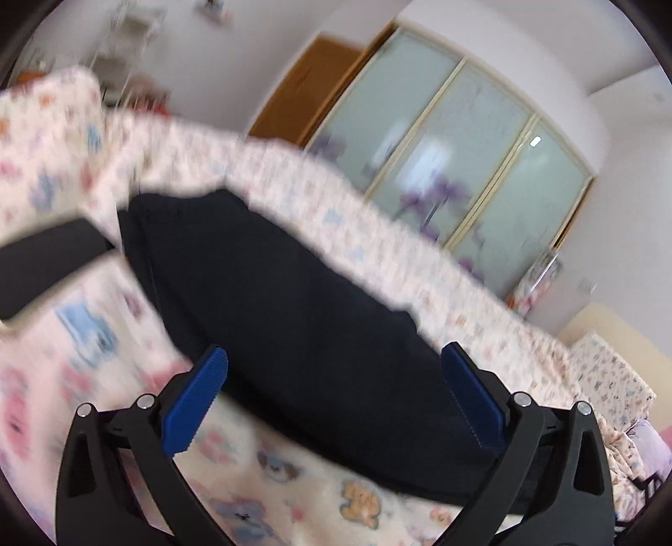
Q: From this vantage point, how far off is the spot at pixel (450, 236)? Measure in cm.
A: Roughly 210.0 cm.
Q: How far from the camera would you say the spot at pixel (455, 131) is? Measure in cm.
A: The depth is 183.3 cm.
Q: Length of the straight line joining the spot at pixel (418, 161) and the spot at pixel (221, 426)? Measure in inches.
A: Around 90.8 in, point to point.
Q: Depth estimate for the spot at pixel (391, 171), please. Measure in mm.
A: The camera is 2093 mm from the spot at pixel (391, 171).
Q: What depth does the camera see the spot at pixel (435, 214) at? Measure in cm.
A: Estimated at 209.0 cm.
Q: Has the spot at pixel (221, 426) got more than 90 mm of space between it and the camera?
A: Yes
